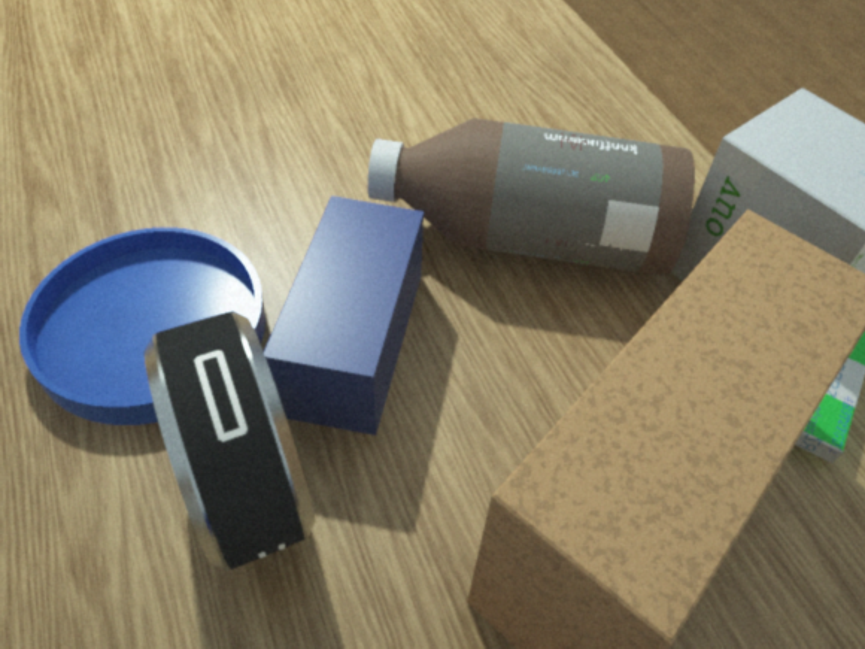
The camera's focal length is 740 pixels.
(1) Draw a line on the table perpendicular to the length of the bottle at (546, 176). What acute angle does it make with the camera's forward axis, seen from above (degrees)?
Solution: 9 degrees
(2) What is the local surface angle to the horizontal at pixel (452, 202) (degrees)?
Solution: 71 degrees
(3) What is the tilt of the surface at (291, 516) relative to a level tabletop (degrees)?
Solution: 77 degrees
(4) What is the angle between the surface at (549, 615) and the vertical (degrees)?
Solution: 0 degrees
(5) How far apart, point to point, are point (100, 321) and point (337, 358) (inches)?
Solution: 5.1 in
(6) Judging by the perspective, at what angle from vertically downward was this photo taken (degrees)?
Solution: 37 degrees
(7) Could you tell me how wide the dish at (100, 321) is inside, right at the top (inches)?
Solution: 3.7 in
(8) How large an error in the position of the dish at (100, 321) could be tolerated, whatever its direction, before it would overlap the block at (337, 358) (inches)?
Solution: 0.7 in
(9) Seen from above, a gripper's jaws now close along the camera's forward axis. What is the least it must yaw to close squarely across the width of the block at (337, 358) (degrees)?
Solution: 79 degrees
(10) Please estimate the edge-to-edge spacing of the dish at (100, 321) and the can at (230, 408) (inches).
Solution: 0.3 in
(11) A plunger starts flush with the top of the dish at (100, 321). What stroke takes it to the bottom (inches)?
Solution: 0.5 in
